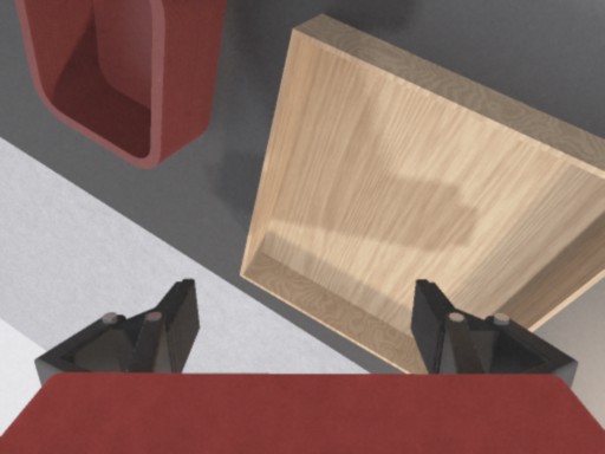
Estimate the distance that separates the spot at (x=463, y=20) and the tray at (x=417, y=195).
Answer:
9.2 cm
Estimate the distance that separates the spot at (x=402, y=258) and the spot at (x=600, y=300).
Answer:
10.9 cm
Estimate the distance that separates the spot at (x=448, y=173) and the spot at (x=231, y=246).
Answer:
19.6 cm
